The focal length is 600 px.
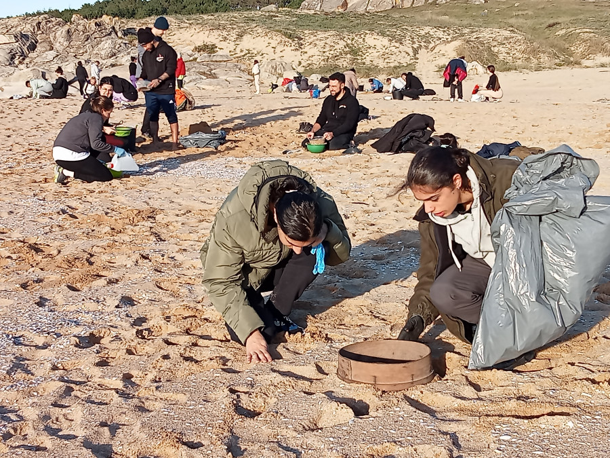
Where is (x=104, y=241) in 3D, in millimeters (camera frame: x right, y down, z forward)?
(-1663, 101, 4992)

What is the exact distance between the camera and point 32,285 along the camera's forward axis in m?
4.04

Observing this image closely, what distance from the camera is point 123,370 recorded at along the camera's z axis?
2.94 meters

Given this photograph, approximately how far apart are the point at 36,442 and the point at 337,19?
43966 mm

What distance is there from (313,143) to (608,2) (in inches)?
1969

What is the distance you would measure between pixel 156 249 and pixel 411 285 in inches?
80.8

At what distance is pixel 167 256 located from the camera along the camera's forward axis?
15.3 feet

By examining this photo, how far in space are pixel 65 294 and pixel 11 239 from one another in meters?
1.41

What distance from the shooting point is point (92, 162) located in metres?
6.91

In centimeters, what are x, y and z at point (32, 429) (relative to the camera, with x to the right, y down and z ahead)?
(-110, 81, 243)

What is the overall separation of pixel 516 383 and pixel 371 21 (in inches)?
1674

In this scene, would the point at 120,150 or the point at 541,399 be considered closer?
the point at 541,399

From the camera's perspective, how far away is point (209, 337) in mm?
3352

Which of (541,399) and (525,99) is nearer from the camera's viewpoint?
(541,399)

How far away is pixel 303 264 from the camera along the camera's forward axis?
129 inches

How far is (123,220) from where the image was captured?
5520 millimetres

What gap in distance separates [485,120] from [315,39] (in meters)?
24.6

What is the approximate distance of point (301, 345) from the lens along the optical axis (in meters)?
3.21

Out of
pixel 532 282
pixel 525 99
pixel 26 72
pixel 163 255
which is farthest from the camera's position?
pixel 26 72

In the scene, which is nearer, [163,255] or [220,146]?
[163,255]

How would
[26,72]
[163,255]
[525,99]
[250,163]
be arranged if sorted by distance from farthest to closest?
[26,72], [525,99], [250,163], [163,255]

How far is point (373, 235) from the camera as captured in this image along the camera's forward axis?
5.12 m

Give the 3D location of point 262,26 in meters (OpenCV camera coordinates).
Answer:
(-2.58, -12.29, 36.72)
